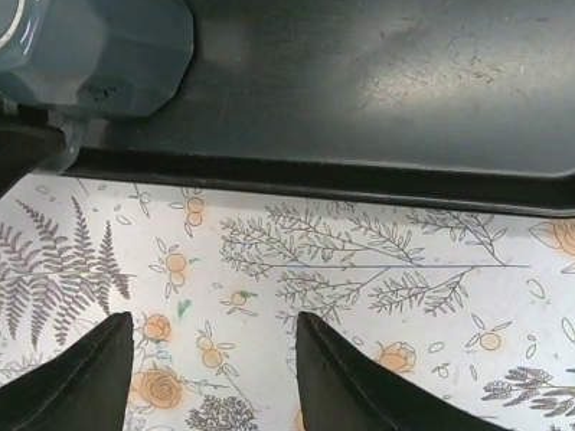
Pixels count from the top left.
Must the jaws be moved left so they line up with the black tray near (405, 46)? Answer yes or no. no
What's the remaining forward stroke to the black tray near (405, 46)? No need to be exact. 0.17 meters
